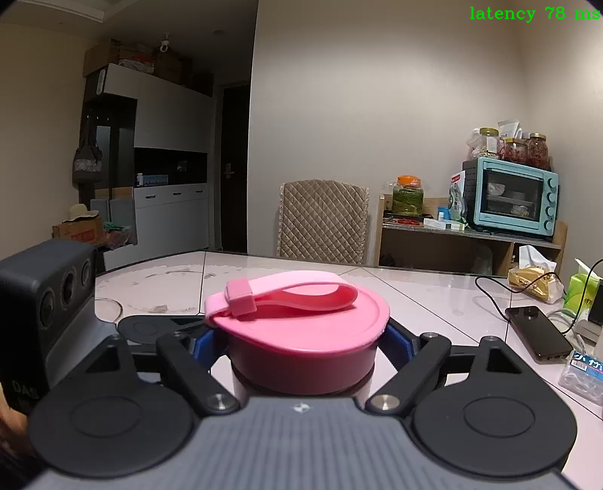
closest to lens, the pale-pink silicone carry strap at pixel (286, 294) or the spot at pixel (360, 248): the pale-pink silicone carry strap at pixel (286, 294)
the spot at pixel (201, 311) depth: 41.3 centimeters
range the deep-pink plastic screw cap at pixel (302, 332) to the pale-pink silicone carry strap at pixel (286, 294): 2.4 centimeters
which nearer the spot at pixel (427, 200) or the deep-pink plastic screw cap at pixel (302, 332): the deep-pink plastic screw cap at pixel (302, 332)
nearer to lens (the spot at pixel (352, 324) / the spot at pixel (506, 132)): the spot at pixel (352, 324)
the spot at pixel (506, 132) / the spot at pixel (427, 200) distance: 55.1 centimeters
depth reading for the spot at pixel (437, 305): 45.0 centimeters
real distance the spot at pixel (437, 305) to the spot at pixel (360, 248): 80.9 centimeters
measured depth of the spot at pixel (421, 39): 104.2 centimeters
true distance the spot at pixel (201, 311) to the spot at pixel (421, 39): 156.0 centimeters
